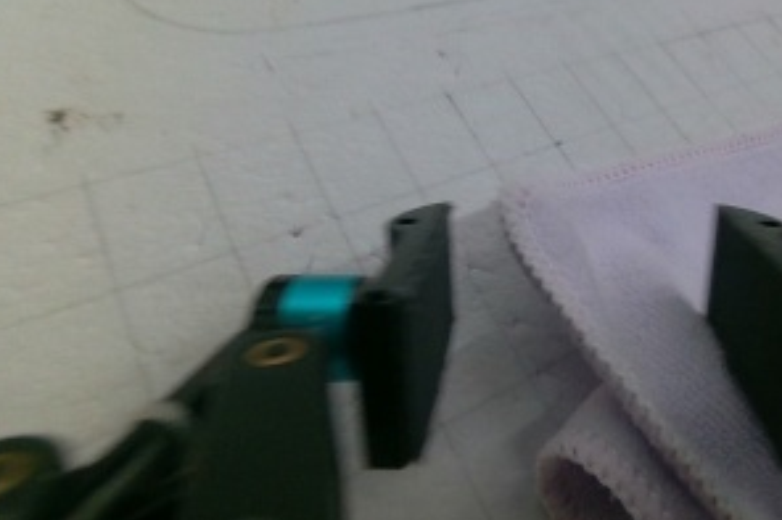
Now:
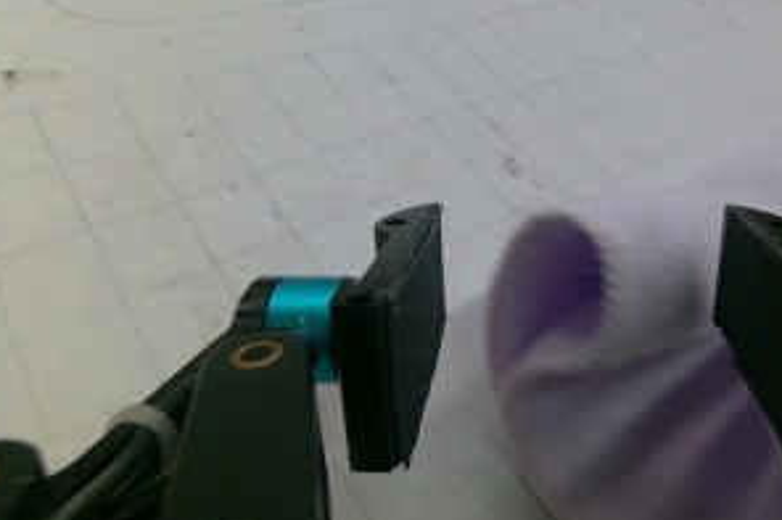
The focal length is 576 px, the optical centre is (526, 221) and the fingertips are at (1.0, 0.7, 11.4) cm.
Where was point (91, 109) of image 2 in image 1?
[164, 182]
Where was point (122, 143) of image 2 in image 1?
[205, 248]
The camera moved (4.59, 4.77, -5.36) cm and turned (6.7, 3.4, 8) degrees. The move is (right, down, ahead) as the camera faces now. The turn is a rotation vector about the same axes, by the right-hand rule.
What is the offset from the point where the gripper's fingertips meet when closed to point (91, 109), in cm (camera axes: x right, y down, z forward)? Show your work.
In image 1: (164, 182)
Lens distortion: small
Corrected for the turn = (164, 182) rotated by (-6.7, -3.4, -8) degrees = (116, 305)
Parallax in y = 305 - 109 = 196 px
Pixels from centre = 305 - 221 = 84 px
Depth = (focal length * move down - pixels from centre * move ahead) / parallax = (576 * 4.77 - 84 * (-5.36)) / 196 = (2747.52 - (-450.24)) / 196 = 3197.76 / 196 = 16.3 cm
Right of the camera: about -12.5 cm
Down from the camera: about -3.2 cm
Offset = (right, down, depth) - fingertips = (-12.5, -3.2, 16.3) - (1.0, 0.7, 11.4) = (-13.5, -3.9, 4.9) cm
Between the fingers? no
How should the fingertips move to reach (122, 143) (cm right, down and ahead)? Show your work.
In image 1: (205, 248)
Lens distortion: small
Corrected for the turn = (205, 248) rotated by (-6.7, -3.4, -8) degrees = (165, 368)
Parallax in y = 368 - 143 = 225 px
Pixels from centre = 368 - 221 = 147 px
Depth = (focal length * move down - pixels from centre * move ahead) / parallax = (576 * 4.77 - 147 * (-5.36)) / 225 = (2747.52 - (-787.92)) / 225 = 3535.44 / 225 = 15.7 cm
Right of the camera = (x - centre x) * depth / focal length = (122 - 526) * 15.7 / 576 = -11.0 cm
Down from the camera = (y - centre y) * depth / focal length = (143 - 221) * 15.7 / 576 = -2.1 cm
Offset = (right, down, depth) - fingertips = (-11.0, -2.1, 15.7) - (1.0, 0.7, 11.4) = (-12.0, -2.8, 4.3) cm
Between the fingers? no
